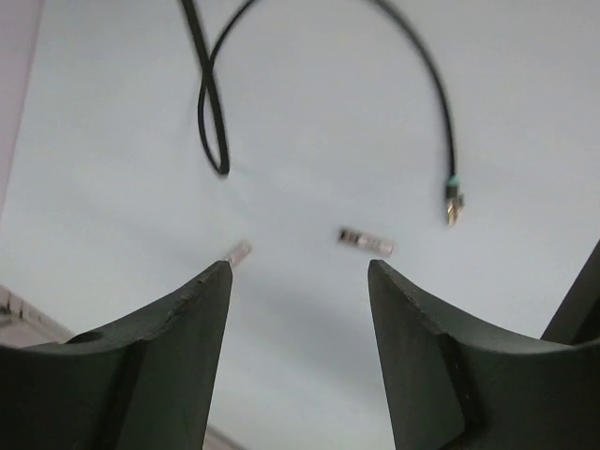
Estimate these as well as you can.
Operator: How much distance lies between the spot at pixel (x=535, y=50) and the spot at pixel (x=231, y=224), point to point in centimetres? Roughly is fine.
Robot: 34 centimetres
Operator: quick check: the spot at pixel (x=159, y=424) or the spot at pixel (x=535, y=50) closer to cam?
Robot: the spot at pixel (x=159, y=424)
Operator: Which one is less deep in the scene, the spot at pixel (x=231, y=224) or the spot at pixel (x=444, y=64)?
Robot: the spot at pixel (x=444, y=64)
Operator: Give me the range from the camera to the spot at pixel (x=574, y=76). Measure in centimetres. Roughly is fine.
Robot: 31 centimetres
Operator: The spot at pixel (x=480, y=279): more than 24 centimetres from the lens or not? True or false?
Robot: true
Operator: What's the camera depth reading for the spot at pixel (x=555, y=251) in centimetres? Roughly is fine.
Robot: 33 centimetres
